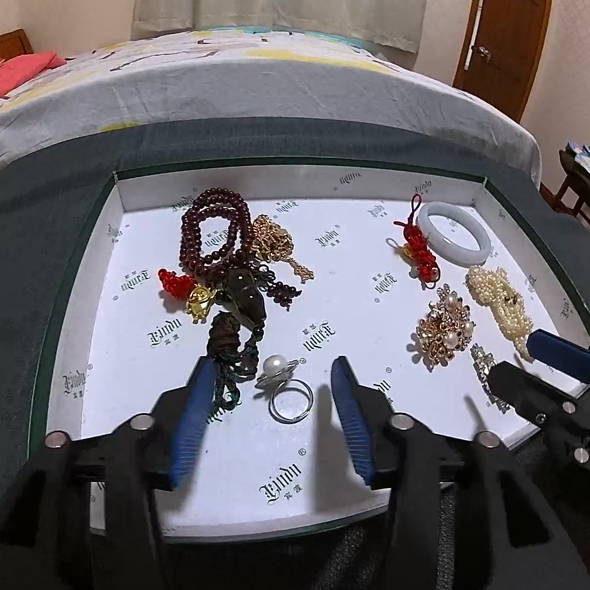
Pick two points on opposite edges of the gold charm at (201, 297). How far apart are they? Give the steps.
True span ≈ 1.8 cm
Opposite edges: (192, 317), (207, 287)
Span in pixels = √((207 - 192)² + (317 - 287)²) = 34 px
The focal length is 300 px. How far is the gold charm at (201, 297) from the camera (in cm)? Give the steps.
Depth = focal length × true span / span in pixels = 300 × 1.8 / 34 = 15.9 cm
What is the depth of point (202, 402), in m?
0.10
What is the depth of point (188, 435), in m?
0.08
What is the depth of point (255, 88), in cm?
37.0
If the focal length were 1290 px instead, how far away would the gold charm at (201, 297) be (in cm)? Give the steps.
Depth = focal length × true span / span in pixels = 1290 × 1.8 / 34 = 68.3 cm
